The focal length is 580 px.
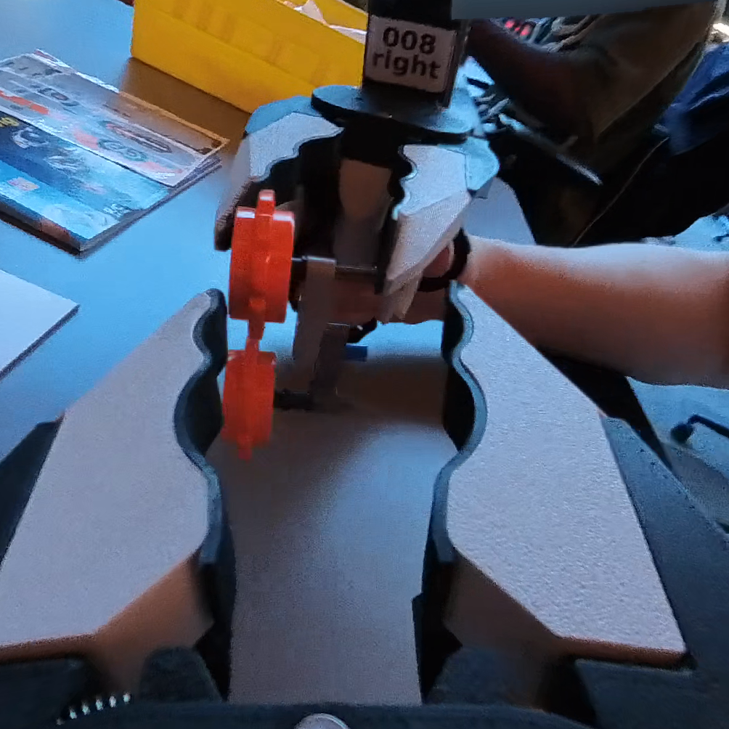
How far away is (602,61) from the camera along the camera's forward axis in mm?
913

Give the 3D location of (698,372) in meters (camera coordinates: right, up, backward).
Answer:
(0.214, -0.003, -0.385)

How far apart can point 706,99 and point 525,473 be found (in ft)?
4.417

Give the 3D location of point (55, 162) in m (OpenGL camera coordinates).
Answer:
(-0.187, 0.124, -0.341)

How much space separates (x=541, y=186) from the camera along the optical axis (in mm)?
1082

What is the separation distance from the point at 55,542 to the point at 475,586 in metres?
0.052

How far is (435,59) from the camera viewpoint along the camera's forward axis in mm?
262

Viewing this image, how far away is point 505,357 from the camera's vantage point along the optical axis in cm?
10.7

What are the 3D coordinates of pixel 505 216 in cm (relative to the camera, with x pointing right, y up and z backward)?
(15.6, 16.8, -65.0)

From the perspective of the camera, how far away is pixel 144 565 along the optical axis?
0.070m

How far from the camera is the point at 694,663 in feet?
0.206

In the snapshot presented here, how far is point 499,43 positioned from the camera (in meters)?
0.969

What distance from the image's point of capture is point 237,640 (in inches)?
7.32

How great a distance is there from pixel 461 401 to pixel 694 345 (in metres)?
0.327

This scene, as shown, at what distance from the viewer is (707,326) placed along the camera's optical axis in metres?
0.367
